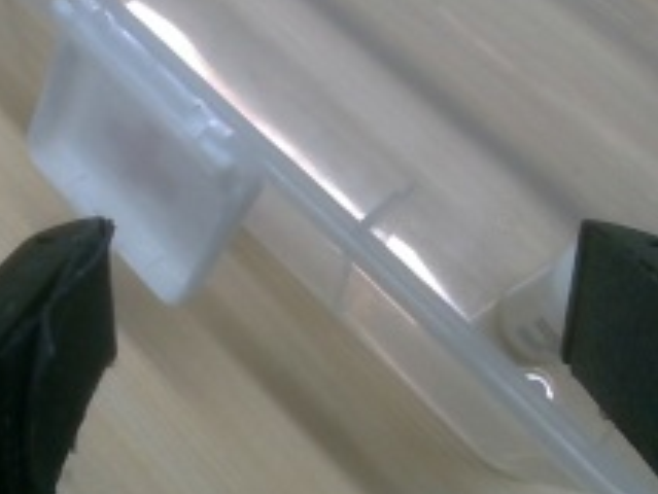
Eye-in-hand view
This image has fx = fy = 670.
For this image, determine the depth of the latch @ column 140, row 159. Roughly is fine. roughly 18 cm
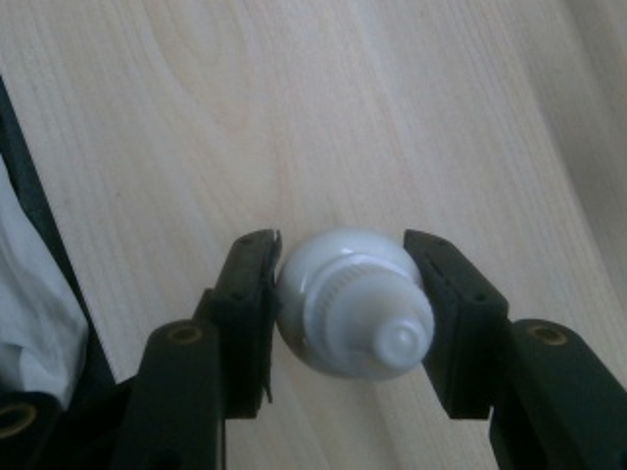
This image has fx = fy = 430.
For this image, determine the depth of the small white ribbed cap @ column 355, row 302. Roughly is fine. roughly 7 cm
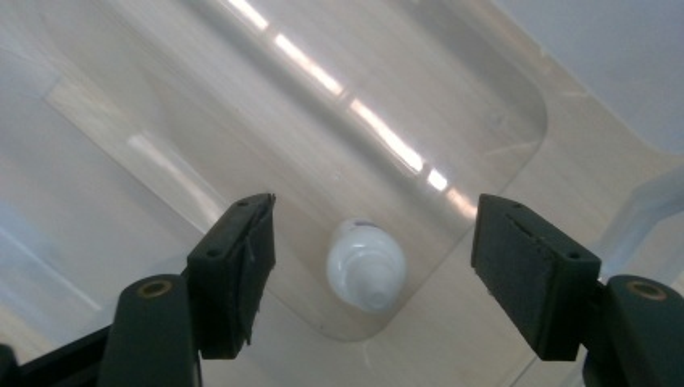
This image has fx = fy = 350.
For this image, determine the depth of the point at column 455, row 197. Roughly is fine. roughly 19 cm
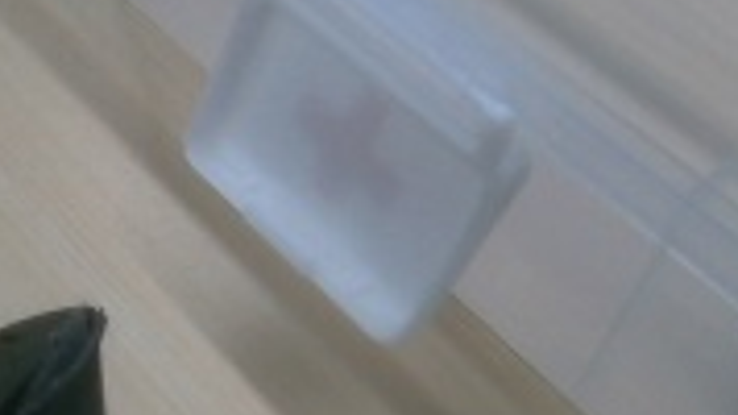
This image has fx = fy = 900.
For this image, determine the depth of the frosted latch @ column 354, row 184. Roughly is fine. roughly 18 cm
